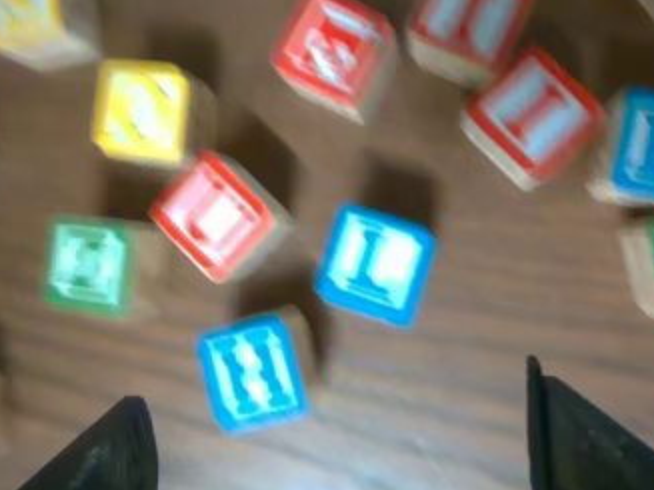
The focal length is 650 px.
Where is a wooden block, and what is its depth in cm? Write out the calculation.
Position in the image: (335, 57)
Opposite edges: (287, 28), (389, 79)
Span in pixels = √((389 - 287)² + (79 - 28)²) = 114 px
Physical span ≈ 3.9 cm
Depth = focal length × physical span / span in pixels = 650 × 3.9 / 114 = 22.2 cm
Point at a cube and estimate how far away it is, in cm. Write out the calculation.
Position in the image: (379, 255)
Opposite edges: (327, 249), (424, 280)
Span in pixels = √((424 - 327)² + (280 - 249)²) = 102 px
Physical span ≈ 3.2 cm
Depth = focal length × physical span / span in pixels = 650 × 3.2 / 102 = 20.4 cm
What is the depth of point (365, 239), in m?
0.20
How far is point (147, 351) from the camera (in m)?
0.25
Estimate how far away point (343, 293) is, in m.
0.20
